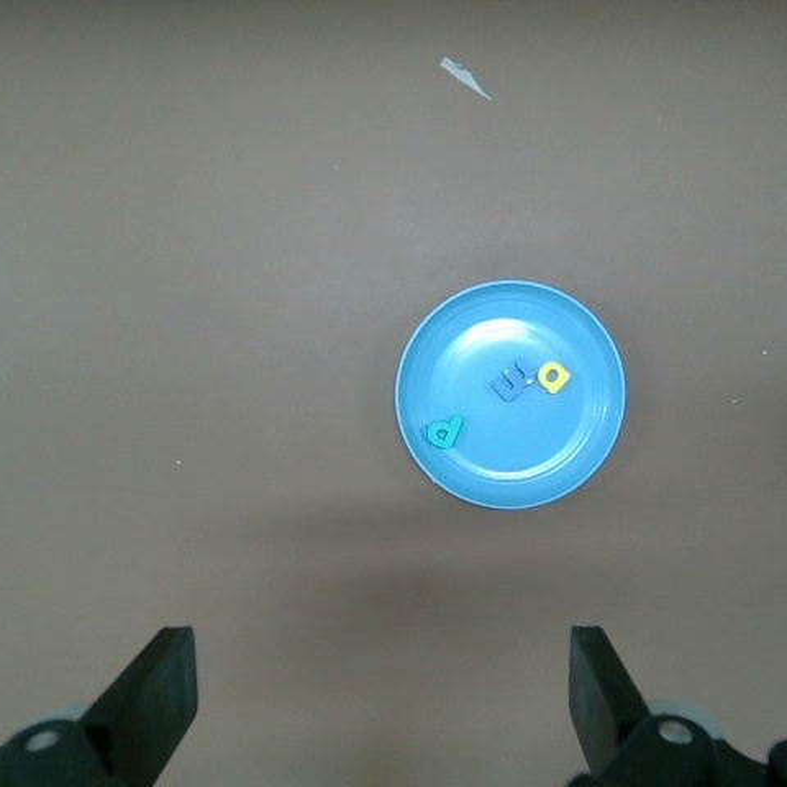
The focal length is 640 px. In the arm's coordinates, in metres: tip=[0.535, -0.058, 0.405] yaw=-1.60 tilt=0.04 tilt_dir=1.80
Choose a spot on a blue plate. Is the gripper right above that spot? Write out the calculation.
Blue plate: at (509, 392)
Spot straight below the gripper: (429, 427)
Offset right in the picture: about 0.070 m
Offset up in the picture: about 0.029 m
Picture right, in the arm's axes = (cos(yaw), sin(yaw)) = (cos(-1.60), sin(-1.60)) = (-0.029, -1.000)
Picture up, in the arm's axes = (-sin(yaw), cos(yaw)) = (1.000, -0.029)
Move = offset right * picture right + offset up * picture up = 0.070 * (-0.029, -1.000) + 0.029 * (1.000, -0.029) = (0.027, -0.071) m
Goal = tip + move = (0.535, -0.058) + (0.027, -0.071) = (0.562, -0.129) m
Length of the move = sqrt(0.027^2 + (-0.071)^2) = 0.076 m
Lined up (within 0.02 m)? 0.076 >= 0.02, so no
